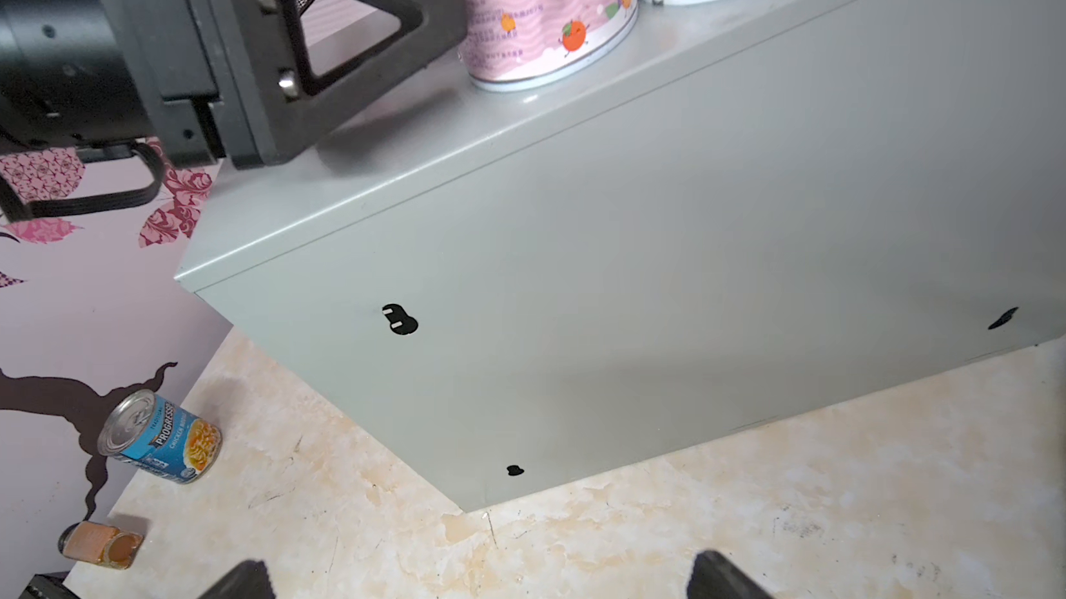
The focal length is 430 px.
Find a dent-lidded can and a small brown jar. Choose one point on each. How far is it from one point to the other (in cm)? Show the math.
Dent-lidded can: pixel (154, 434), depth ≈ 54.8 cm
Small brown jar: pixel (98, 544), depth ≈ 55.3 cm
Difference in the image plane ≈ 15.3 cm
Depth difference = 55.3 − 54.8 = 0.5 cm
Total distance = √(difference in the image plane² + depth difference²) = √(15.3² + 0.5²) = 15.3 cm
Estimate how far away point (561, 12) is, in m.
0.152
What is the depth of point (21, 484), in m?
0.607
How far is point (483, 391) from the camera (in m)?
0.285
